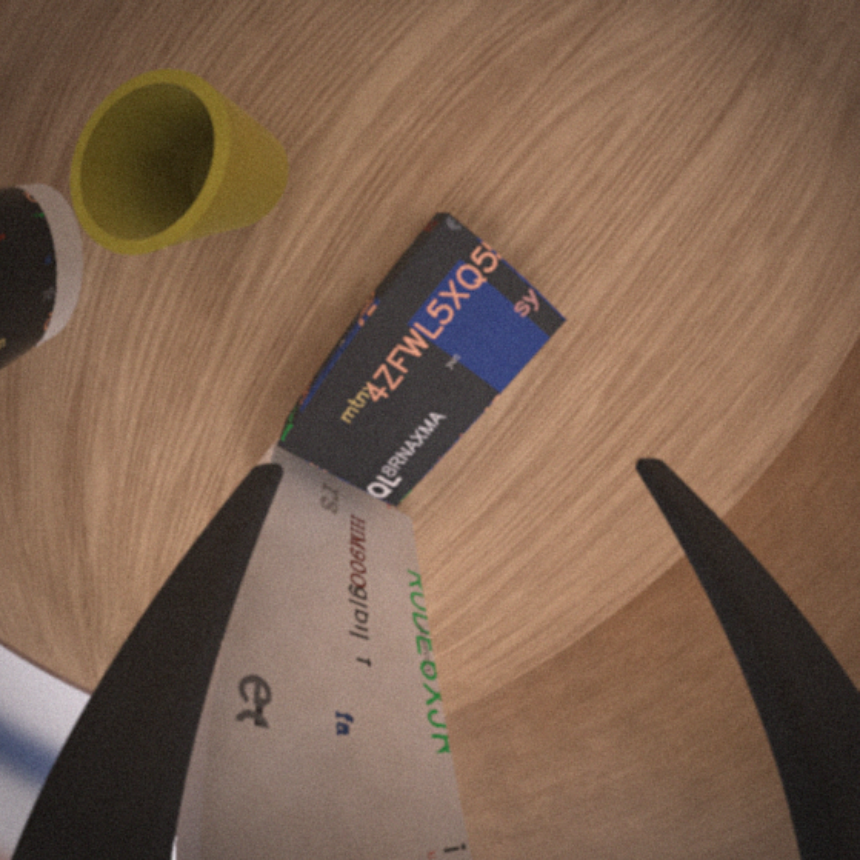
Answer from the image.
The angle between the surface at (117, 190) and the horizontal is 89°.
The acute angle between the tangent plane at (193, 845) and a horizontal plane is 90°.
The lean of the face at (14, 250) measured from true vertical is 0°.
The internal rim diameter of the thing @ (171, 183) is 3.0 cm.
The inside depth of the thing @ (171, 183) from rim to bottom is 5.3 cm.
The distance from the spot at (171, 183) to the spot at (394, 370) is 8.5 cm.
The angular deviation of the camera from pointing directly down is 33°.
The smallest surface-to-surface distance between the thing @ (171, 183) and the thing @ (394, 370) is 4.0 cm.
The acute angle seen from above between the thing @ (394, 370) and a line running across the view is 51°.
